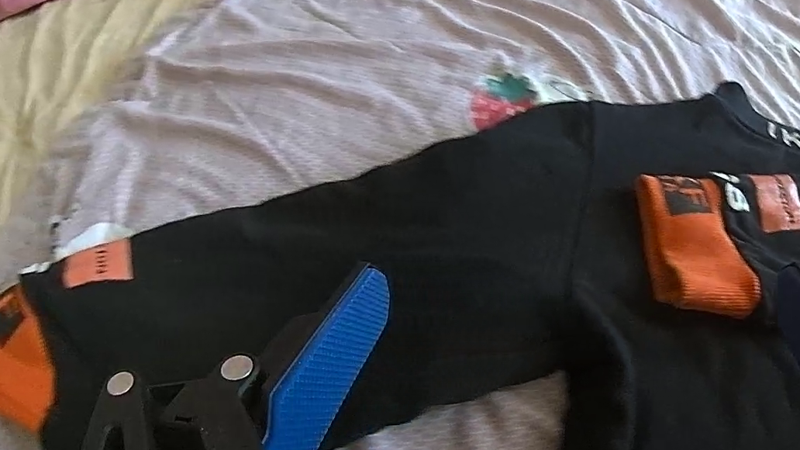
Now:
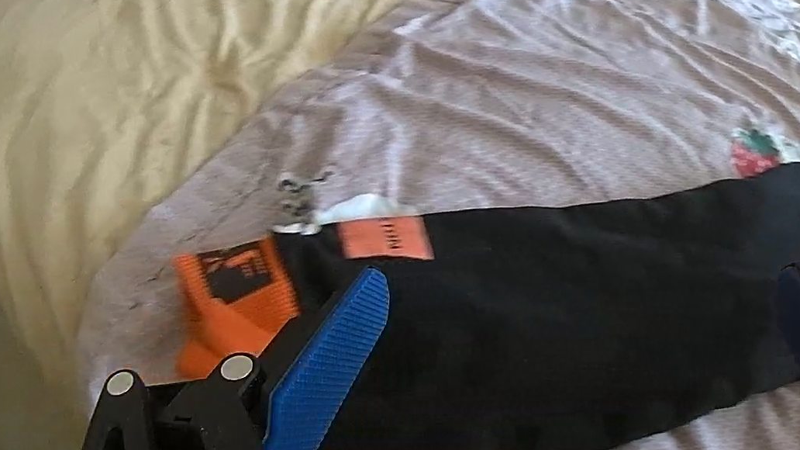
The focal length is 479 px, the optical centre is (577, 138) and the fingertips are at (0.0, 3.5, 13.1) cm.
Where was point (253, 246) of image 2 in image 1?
[11, 289]
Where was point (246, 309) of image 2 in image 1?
[15, 348]
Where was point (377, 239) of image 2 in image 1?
[89, 266]
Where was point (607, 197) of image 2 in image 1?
[309, 184]
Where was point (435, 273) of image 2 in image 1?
[134, 292]
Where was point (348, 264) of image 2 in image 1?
[65, 295]
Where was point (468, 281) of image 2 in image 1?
[160, 297]
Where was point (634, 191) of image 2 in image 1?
[341, 171]
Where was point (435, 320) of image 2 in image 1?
[131, 340]
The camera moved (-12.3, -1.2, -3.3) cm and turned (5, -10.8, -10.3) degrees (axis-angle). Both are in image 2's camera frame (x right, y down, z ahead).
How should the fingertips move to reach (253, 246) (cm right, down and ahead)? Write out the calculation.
Same point in image 1: (11, 289)
Lens distortion: too large to triangulate
Estimated depth ≈ 16.7 cm
Right of the camera ≈ -13.9 cm
Down from the camera ≈ 4.6 cm
Offset = (right, down, depth) − fingertips = (-13.9, 4.6, 16.7) − (0.0, 3.5, 13.1) = (-13.9, 1.1, 3.6) cm
Would closing now pinch that exact spot? no
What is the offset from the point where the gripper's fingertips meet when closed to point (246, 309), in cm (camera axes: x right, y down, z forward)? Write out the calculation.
Same point in image 1: (15, 348)
Lens distortion: too large to triangulate
Estimated depth ≈ 15.4 cm
Right of the camera ≈ -13.7 cm
Down from the camera ≈ 7.1 cm
Offset = (right, down, depth) − fingertips = (-13.7, 7.1, 15.4) − (0.0, 3.5, 13.1) = (-13.7, 3.6, 2.3) cm
Would closing now pinch that exact spot? no
